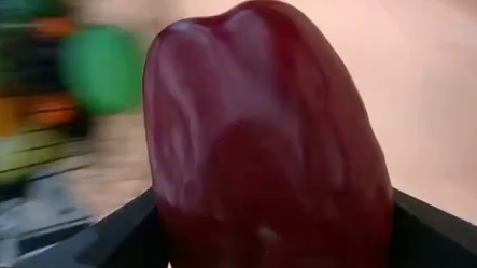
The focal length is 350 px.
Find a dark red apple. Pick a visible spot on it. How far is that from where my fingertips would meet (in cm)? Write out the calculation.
Where the fingertips would meet: pixel (275, 194), depth ~ 10.9 cm
Dark red apple: pixel (266, 158), depth ~ 7.0 cm
Ahead = object depth - fingertip depth = 7.0 - 10.9 = -3.9 cm
Right of the fingertips ~ -0.5 cm
Down from the fingertips ~ -1.4 cm
Distance = sqrt(ahead**2 + right**2 + down**2) = sqrt((-3.9)**2 + (-0.5)**2 + (-1.4)**2) = 4.2 cm
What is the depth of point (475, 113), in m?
0.159
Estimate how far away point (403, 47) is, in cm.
17.9
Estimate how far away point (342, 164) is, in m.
0.071
